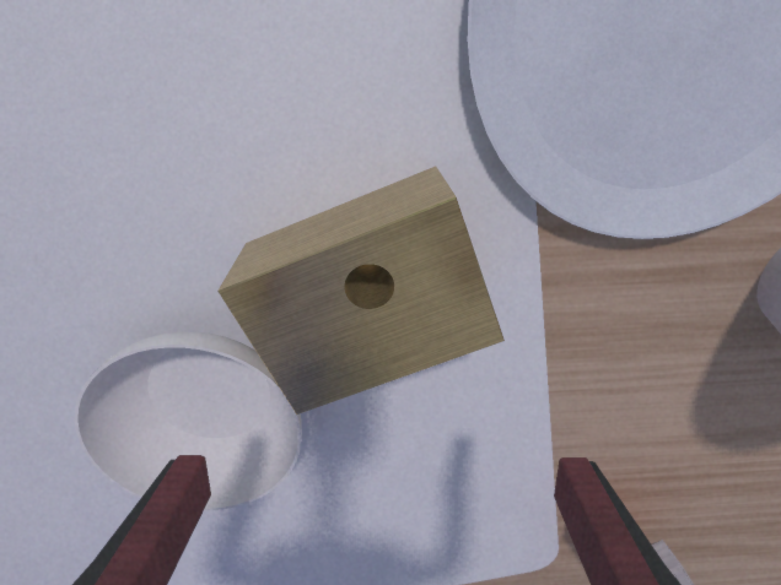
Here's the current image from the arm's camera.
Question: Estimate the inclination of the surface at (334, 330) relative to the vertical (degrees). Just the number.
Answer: 90

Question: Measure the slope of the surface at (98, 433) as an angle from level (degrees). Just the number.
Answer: 76

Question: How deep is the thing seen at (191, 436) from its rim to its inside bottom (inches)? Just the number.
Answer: 1.0

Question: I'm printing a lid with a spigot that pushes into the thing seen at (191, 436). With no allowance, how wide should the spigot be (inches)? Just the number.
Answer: 3.2

